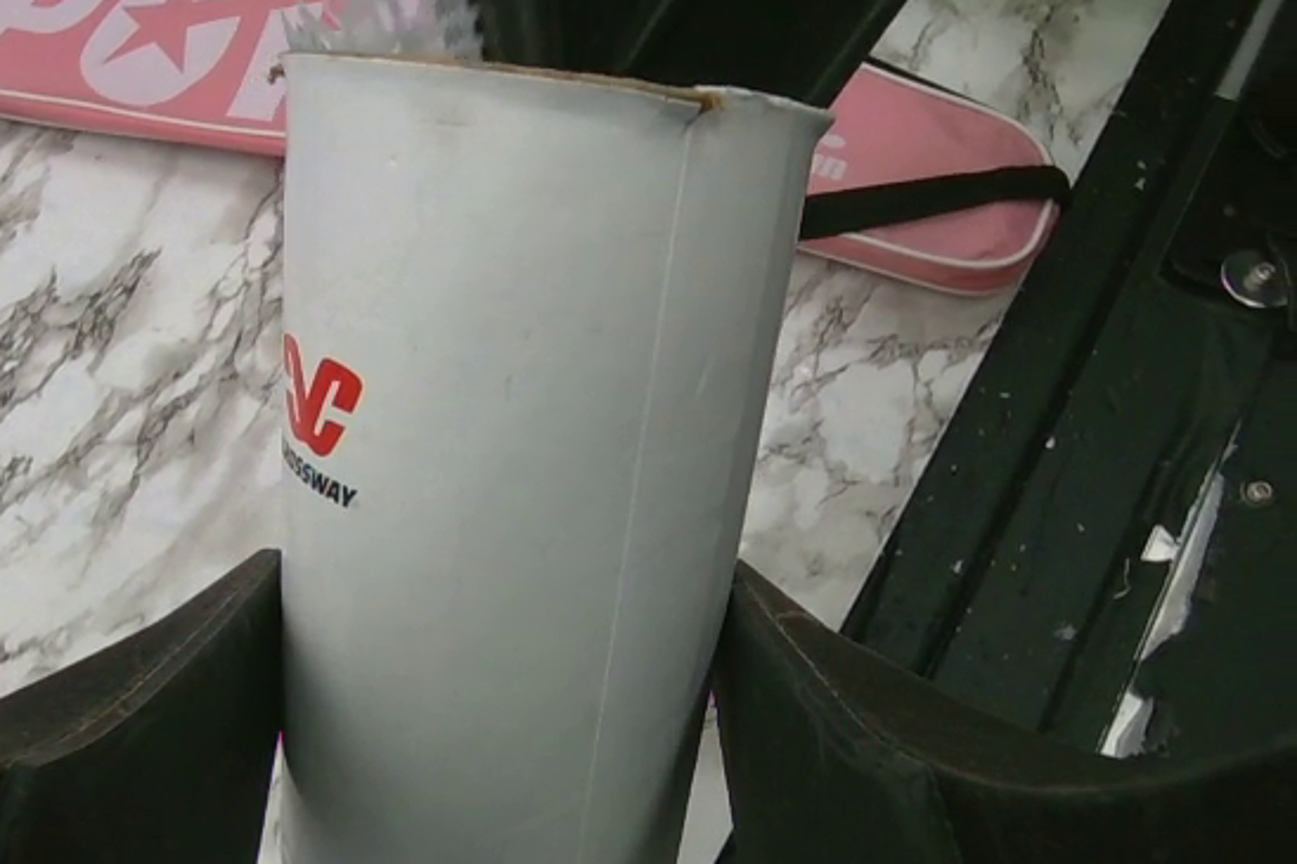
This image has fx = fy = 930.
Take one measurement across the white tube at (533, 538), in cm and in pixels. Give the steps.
Actual size ≈ 5.6 cm
Edges: (285, 534), (737, 542)
Size in the image = √((737 − 285)² + (542 − 534)²) = 452 px
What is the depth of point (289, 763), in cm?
12.9
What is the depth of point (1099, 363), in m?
0.389
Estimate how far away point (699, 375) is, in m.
0.097
